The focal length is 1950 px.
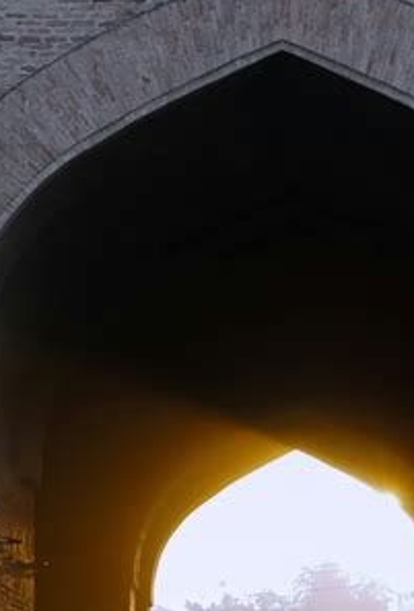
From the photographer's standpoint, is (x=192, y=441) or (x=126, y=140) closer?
(x=126, y=140)

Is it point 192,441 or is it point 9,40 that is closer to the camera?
point 9,40

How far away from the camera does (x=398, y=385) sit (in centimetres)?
2123

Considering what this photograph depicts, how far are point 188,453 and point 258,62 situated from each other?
31.1 feet

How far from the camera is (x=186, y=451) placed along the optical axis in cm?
2235

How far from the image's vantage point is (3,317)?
1440 centimetres

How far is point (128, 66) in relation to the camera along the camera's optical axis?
1347cm

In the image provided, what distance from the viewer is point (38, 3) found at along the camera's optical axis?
13.5m

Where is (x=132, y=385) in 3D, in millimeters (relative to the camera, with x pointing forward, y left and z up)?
(20398, 774, -838)

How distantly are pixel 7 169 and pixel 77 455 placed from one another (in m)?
8.57

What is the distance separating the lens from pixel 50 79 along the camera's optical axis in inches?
528

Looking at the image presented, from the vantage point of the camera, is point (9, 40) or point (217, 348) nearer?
point (9, 40)

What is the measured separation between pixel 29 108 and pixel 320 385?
889cm

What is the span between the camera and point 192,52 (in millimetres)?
13531

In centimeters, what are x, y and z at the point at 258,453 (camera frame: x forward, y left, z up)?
(2360, -63, -179)

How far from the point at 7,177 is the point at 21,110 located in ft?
1.60

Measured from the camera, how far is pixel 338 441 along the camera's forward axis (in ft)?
76.3

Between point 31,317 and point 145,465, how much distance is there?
6.87 meters

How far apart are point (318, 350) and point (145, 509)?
11.3ft

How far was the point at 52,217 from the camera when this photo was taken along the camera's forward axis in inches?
559

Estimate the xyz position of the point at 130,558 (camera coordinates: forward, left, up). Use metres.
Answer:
(22.77, 0.89, -2.97)
